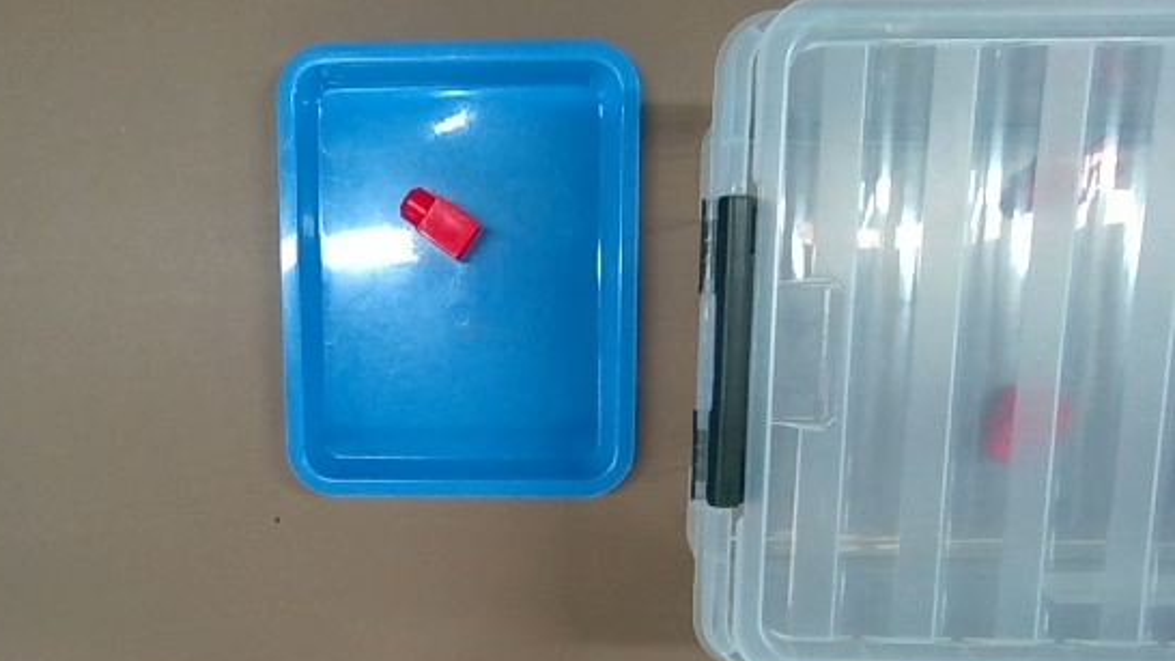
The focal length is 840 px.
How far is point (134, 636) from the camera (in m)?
0.691
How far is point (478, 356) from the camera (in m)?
0.654
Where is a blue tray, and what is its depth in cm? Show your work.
Location: (444, 403)
Edges: (458, 44), (458, 496)
Span in pixels = 496 - 44 = 452 px
Actual span: about 33.1 cm
Depth = focal length * actual span / span in pixels = 840 * 33.1 / 452 = 61.5 cm
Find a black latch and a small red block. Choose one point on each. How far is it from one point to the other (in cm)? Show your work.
Black latch: at (724, 347), depth: about 47.8 cm
Small red block: at (437, 222), depth: about 61.1 cm
Offset in the image plane: about 20.1 cm
Depth offset = 61.1 - 47.8 = 13.3 cm
Total distance = sqrt(offset in the image plane^2 + depth offset^2) = sqrt(20.1^2 + 13.3^2) = 24.1 cm
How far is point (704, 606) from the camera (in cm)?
51.2
